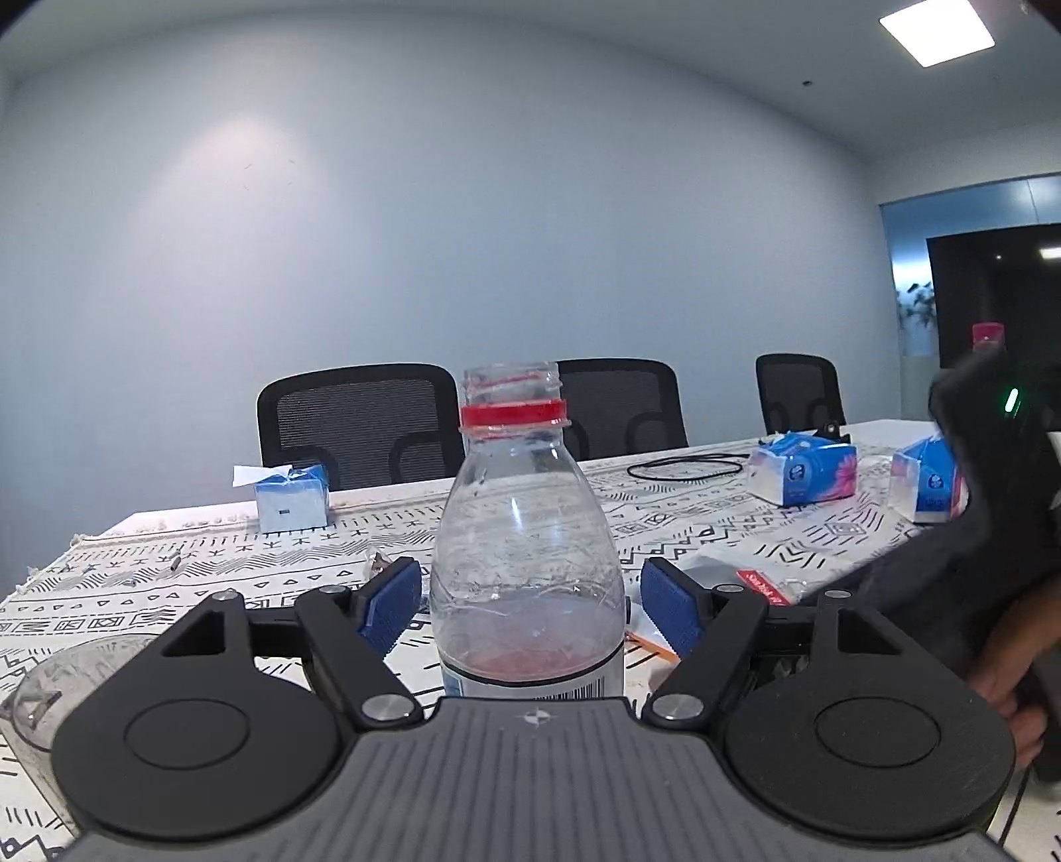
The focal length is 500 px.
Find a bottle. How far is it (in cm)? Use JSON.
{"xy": [528, 606], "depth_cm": 12.4}
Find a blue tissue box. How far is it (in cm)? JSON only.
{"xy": [797, 468], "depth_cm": 54.8}
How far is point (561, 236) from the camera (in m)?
1.769
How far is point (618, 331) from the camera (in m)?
1.881
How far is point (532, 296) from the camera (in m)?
1.747
